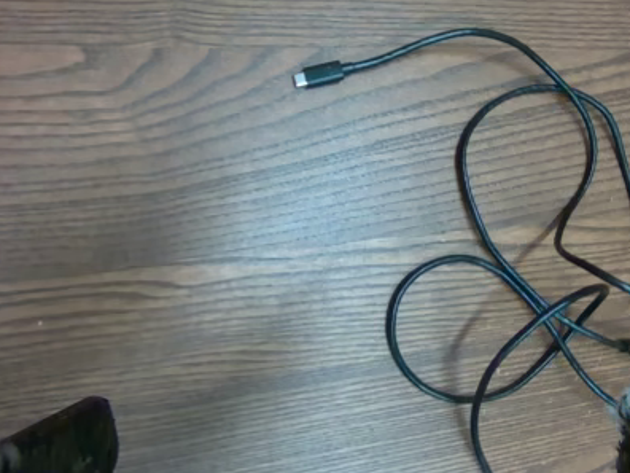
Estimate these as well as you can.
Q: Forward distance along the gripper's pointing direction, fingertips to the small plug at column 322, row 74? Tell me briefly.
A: 25.2 cm or so.
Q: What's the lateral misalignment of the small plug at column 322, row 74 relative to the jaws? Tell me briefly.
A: For the small plug at column 322, row 74: 3.2 cm left.
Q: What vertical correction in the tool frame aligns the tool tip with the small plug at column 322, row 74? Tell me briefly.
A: That's 3.0 cm up, gripper frame.
